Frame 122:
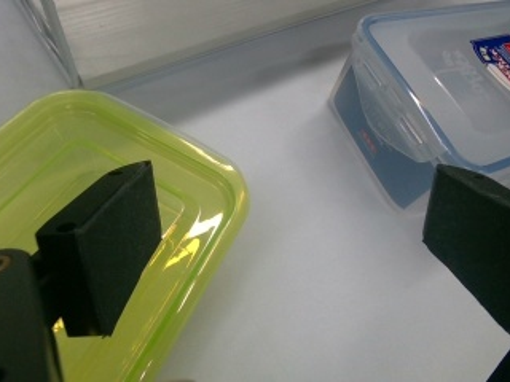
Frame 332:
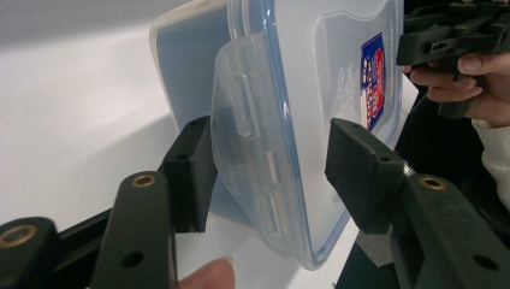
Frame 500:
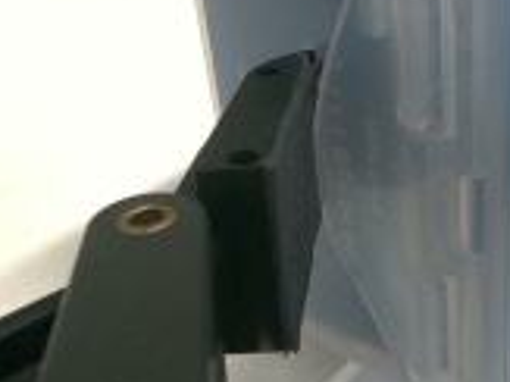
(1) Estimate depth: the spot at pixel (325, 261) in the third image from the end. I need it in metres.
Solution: The depth is 0.204 m.
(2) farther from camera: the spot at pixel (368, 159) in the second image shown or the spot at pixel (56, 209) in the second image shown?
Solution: My answer is the spot at pixel (56, 209) in the second image shown.
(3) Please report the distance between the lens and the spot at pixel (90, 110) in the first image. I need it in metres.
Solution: 0.168 m from the camera.
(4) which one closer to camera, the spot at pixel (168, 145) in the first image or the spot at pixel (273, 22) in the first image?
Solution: It's the spot at pixel (168, 145) in the first image.
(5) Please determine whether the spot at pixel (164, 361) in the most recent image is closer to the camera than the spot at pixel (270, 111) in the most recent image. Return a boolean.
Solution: True
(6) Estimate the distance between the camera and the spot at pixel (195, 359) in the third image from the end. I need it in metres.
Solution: The camera is 0.166 m from the spot at pixel (195, 359) in the third image from the end.
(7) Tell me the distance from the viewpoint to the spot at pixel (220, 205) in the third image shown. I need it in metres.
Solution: Roughly 0.084 m from the viewpoint.
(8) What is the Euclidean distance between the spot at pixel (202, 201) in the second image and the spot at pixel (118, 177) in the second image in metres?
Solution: That's roughly 0.077 m.
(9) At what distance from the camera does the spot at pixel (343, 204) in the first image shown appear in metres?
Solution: About 0.225 m from the camera.
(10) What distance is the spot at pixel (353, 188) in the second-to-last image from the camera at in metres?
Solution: That's 0.089 m.
